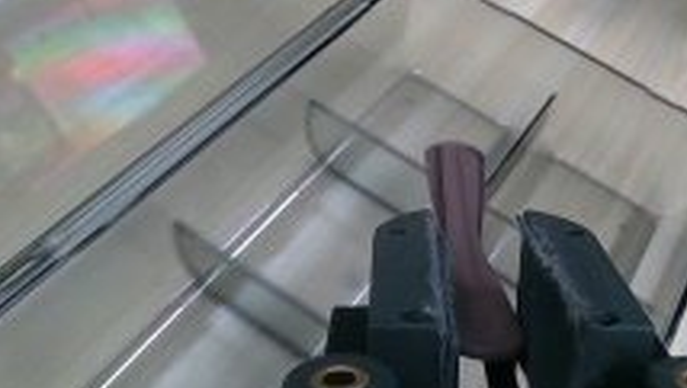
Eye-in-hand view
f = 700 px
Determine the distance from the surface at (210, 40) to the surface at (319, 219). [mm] 88 mm.
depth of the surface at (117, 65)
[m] 0.253 m.
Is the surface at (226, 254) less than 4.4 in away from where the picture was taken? No.
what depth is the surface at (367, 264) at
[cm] 21.5 cm.
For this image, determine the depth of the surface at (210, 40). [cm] 26.7 cm.
